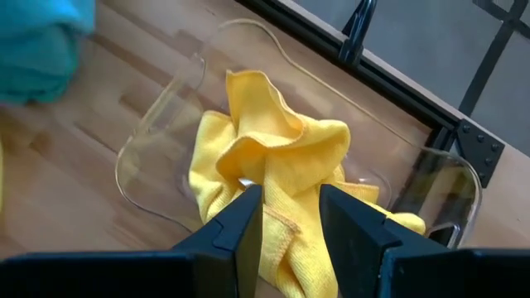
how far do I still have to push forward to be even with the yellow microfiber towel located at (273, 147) 10.3 cm
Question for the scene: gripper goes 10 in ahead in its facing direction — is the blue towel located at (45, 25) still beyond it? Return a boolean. false
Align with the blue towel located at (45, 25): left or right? left
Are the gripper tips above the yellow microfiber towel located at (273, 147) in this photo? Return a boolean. false
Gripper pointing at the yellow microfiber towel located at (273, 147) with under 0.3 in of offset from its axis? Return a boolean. false
